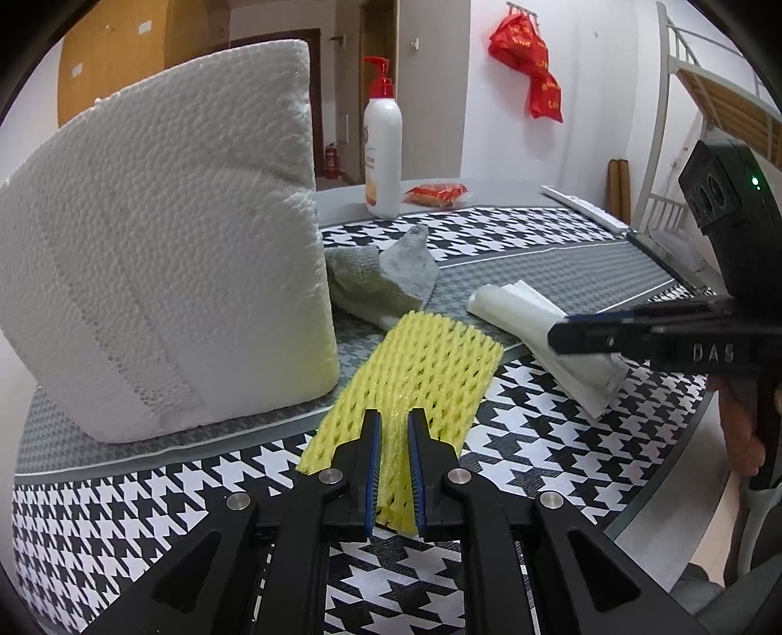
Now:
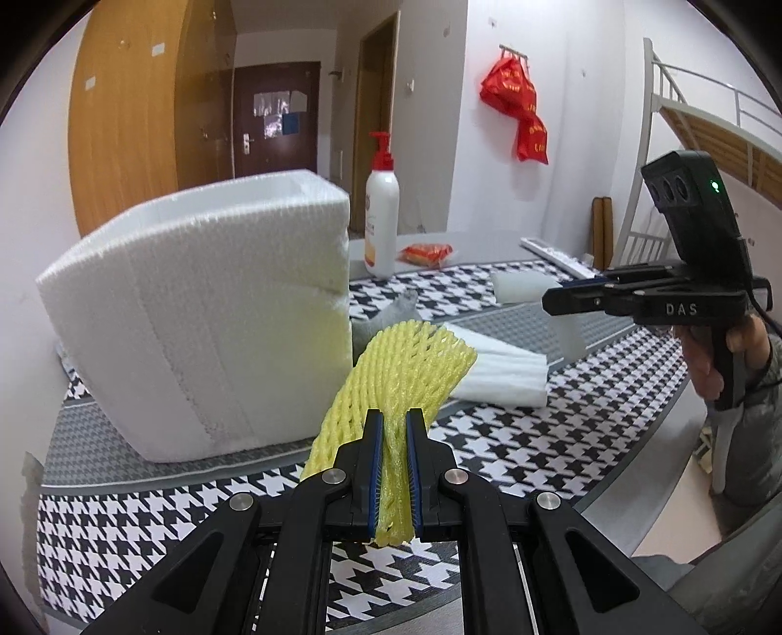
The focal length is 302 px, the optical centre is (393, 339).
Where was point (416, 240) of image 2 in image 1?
[425, 182]
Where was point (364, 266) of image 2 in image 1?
[365, 207]
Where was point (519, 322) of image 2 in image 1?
[551, 267]
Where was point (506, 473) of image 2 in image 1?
[550, 457]
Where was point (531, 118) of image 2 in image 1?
[543, 75]
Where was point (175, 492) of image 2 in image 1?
[124, 480]
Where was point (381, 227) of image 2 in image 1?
[383, 159]
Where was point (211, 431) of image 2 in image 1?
[150, 402]
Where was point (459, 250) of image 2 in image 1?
[473, 193]
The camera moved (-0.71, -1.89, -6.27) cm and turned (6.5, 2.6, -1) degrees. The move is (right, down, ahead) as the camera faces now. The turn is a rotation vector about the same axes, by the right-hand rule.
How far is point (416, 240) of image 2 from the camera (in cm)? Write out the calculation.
In image 1: (425, 182)
Lens distortion: too large to triangulate
Depth ≈ 55.0 cm
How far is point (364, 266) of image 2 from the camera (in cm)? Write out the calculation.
In image 1: (365, 207)
Lens distortion: too large to triangulate
Depth ≈ 44.3 cm
